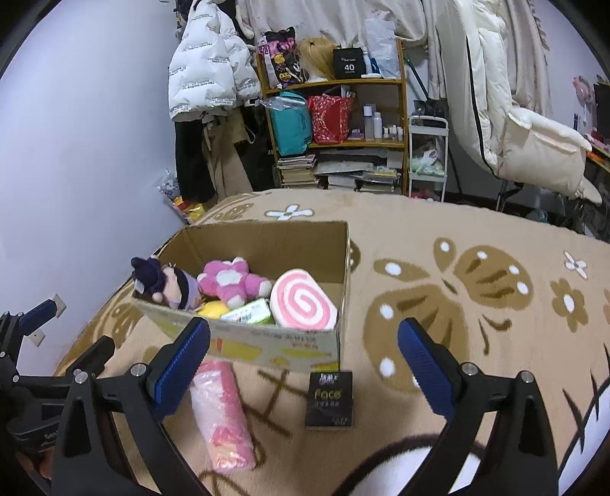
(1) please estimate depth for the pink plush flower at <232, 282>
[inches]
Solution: Roughly 11.3 in from the viewpoint.
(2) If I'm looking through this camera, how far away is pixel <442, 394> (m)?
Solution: It's about 0.060 m away.
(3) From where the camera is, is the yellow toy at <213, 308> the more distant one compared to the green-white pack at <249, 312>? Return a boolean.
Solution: true
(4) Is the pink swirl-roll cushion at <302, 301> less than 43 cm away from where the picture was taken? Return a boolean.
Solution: true
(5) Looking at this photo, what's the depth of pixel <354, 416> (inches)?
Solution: About 7.8 in.
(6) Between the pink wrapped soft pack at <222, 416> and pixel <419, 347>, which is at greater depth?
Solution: That's the pink wrapped soft pack at <222, 416>.
